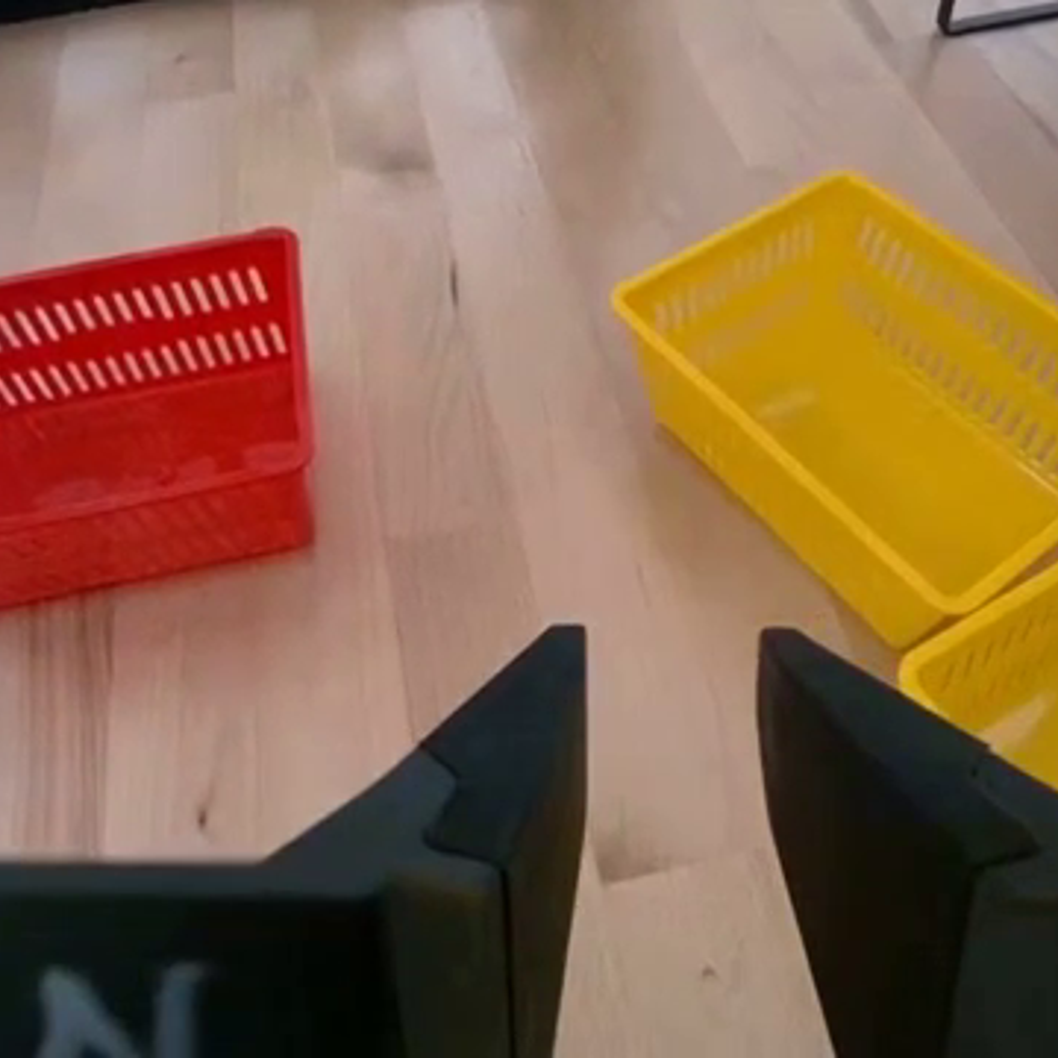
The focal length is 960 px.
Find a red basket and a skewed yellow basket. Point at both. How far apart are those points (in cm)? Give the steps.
Red basket: at (66, 454), depth ~ 36.3 cm
Skewed yellow basket: at (915, 412), depth ~ 35.5 cm
Gap across the image ~ 32.1 cm
Depth gap = 36.3 - 35.5 = 0.8 cm
Distance = sqrt(gap across the image**2 + depth gap**2) = sqrt(32.1**2 + 0.8**2) = 32.1 cm
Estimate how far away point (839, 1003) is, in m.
0.083
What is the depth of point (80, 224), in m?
0.444
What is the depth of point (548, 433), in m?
0.359
